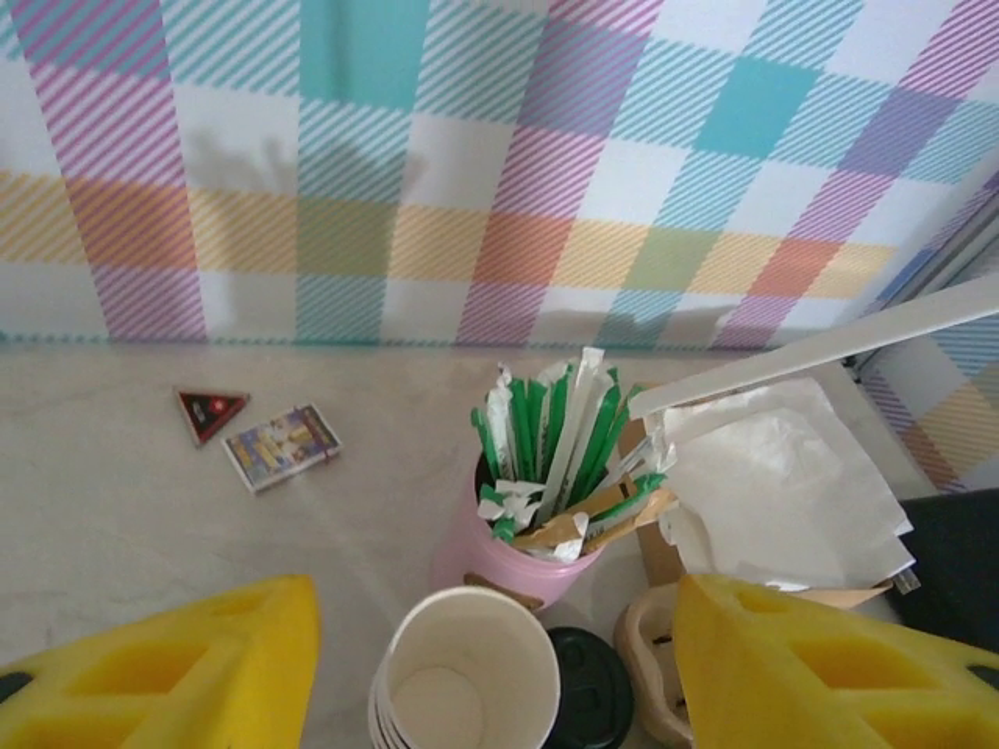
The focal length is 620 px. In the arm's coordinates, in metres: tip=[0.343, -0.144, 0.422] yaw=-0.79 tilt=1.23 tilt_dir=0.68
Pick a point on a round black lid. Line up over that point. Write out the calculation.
Round black lid: at (598, 701)
Going straight down, the gripper lands: below the picture
Error right in the picture ~ 0.162 m
Error up in the picture ~ 0.088 m
Picture right, in the arm's axes = (cos(yaw), sin(yaw)) = (cos(-0.79), sin(-0.79)) = (0.704, -0.710)
Picture up, in the arm's axes = (-sin(yaw), cos(yaw)) = (0.710, 0.704)
Move = error right * picture right + error up * picture up = 0.162 * (0.704, -0.710) + 0.088 * (0.710, 0.704) = (0.177, -0.053) m
Target = tip + move = (0.343, -0.144) + (0.177, -0.053) = (0.520, -0.197) m
Distance to move = sqrt(0.177**2 + (-0.053)**2) = 0.185 m
Already lined up (within 0.02 m)? 0.185 >= 0.02, so no
